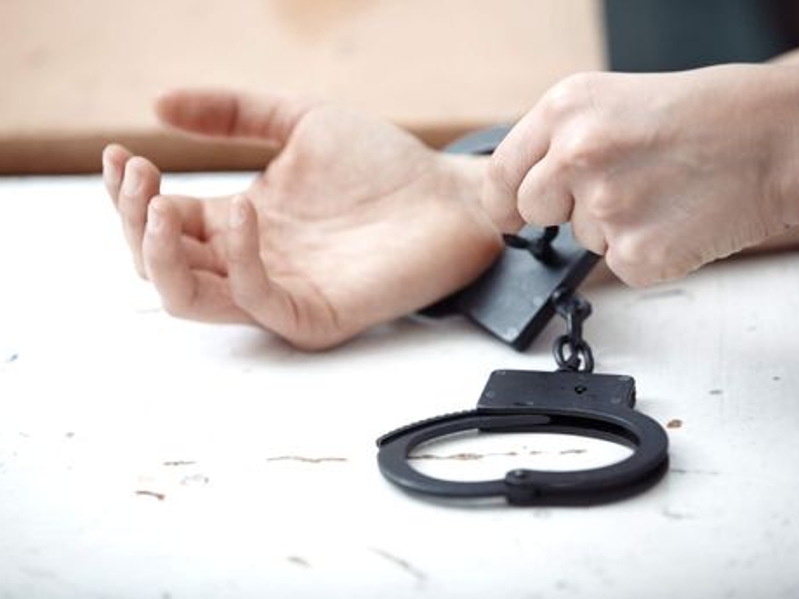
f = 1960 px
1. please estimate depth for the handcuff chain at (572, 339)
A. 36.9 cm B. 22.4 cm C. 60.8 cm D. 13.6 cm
C.
